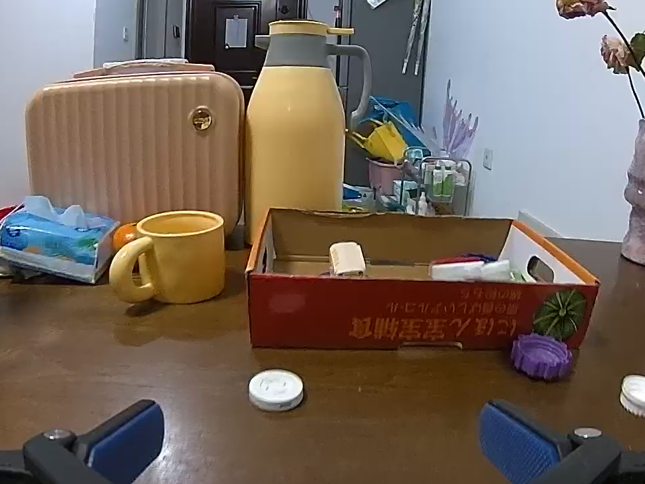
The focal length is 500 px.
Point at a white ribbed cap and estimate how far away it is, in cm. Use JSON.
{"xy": [643, 395], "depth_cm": 34.4}
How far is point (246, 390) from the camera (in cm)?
37.4
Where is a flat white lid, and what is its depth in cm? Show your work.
Position in the image: (276, 391)
Edge pixels: (248, 390), (304, 390)
Size in pixels = 304 - 248 = 56 px
True size ~ 4.1 cm
Distance from the camera = focal length * true size / size in pixels = 500 * 4.1 / 56 = 36.6 cm
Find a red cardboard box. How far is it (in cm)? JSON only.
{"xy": [419, 314], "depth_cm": 42.2}
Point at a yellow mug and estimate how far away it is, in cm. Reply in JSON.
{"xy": [176, 265], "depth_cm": 49.0}
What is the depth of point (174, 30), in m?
4.024
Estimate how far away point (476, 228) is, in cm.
62.9
